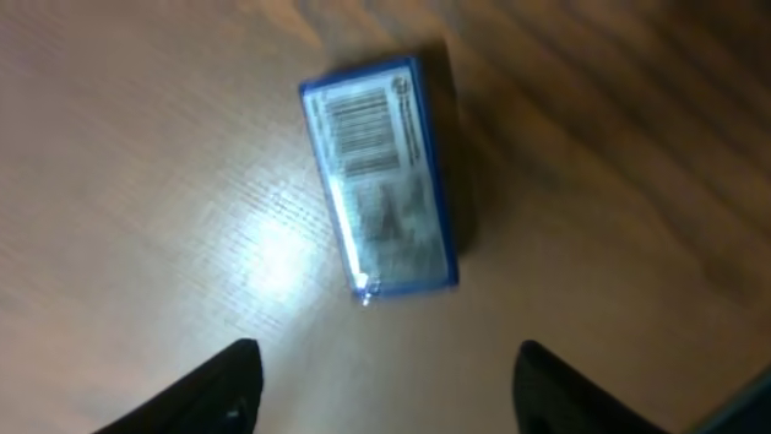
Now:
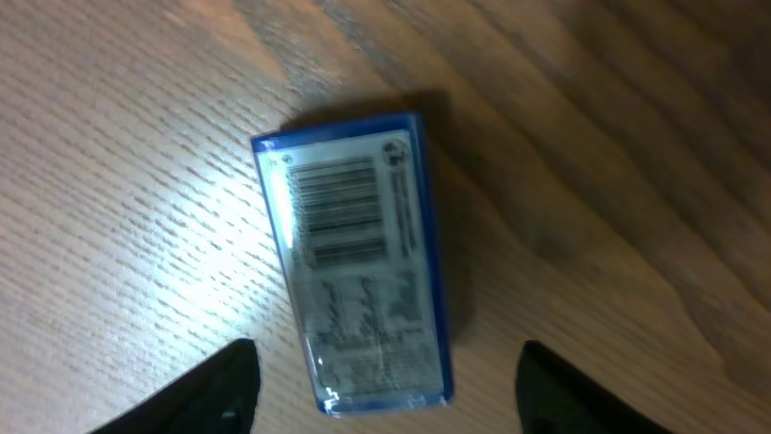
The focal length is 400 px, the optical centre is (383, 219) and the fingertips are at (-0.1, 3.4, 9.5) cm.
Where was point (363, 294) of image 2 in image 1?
[382, 199]
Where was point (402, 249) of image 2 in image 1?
[410, 159]
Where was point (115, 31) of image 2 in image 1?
[202, 22]
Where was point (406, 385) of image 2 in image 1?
[419, 272]
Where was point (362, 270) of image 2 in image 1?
[380, 179]
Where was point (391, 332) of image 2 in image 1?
[405, 228]
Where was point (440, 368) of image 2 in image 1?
[445, 256]
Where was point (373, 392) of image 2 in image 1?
[393, 278]
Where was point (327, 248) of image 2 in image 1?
[355, 165]
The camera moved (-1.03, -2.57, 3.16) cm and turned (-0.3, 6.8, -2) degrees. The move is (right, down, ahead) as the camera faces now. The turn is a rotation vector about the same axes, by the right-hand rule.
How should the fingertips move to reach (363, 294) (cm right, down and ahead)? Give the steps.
In image 1: (382, 199)
Lens distortion: small
Without the rotation = (382, 199) rotated by (0.3, -6.8, 2) degrees = (335, 196)
Shift in y = 196 − 294 = -98 px
Pixels from centre = 196 − 219 = -23 px
Depth = (focal length × move down − pixels from centre × move ahead) / shift = (400 × (-2.57) − (-23) × 3.16) / (-98) = (-1028 − (-72.68)) / (-98) = -955.32 / (-98) = 9.7 cm
Right of the camera = (x − centre x) × depth / focal length = (363 − 383) × 9.7 / 400 = -0.5 cm
Down from the camera = (y − centre y) × depth / focal length = (294 − 219) × 9.7 / 400 = 1.8 cm
Offset = (right, down, depth) − fingertips = (-0.5, 1.8, 9.7) − (-0.1, 3.4, 9.5) = (-0.4, -1.6, 0.2) cm
Between the fingers? maybe
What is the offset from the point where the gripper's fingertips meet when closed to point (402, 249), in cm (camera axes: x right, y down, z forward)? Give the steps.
In image 1: (410, 159)
Lens distortion: small
Without the rotation = (410, 159) rotated by (0.3, -6.8, 2) degrees = (365, 157)
Shift in y = 157 − 249 = -92 px
Pixels from centre = 157 − 219 = -62 px
Depth = (focal length × move down − pixels from centre × move ahead) / shift = (400 × (-2.57) − (-62) × 3.16) / (-92) = (-1028 − (-195.92)) / (-92) = -832.08 / (-92) = 9.0 cm
Right of the camera = (x − centre x) × depth / focal length = (402 − 383) × 9.0 / 400 = 0.4 cm
Down from the camera = (y − centre y) × depth / focal length = (249 − 219) × 9.0 / 400 = 0.7 cm
Offset = (right, down, depth) − fingertips = (0.4, 0.7, 9.0) − (-0.1, 3.4, 9.5) = (0.5, -2.7, -0.5) cm
Between the fingers? no
